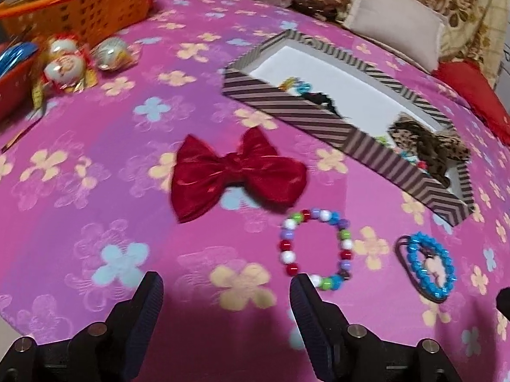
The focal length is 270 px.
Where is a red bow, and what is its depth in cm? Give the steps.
Location: (275, 179)
Opposite edges: (171, 181), (300, 162)
Size in the image = sqrt((300 - 171)**2 + (181 - 162)**2) = 130 px
True size ~ 10.2 cm
Distance = focal length * true size / size in the image = 270 * 10.2 / 130 = 21.2 cm
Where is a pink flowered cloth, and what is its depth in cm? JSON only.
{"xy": [56, 226], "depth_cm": 17.7}
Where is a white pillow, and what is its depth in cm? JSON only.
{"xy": [384, 14], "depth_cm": 63.0}
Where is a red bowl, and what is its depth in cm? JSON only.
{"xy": [15, 89], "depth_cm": 20.9}
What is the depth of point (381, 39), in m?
0.67
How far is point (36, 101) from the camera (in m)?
0.22
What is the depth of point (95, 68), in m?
0.27
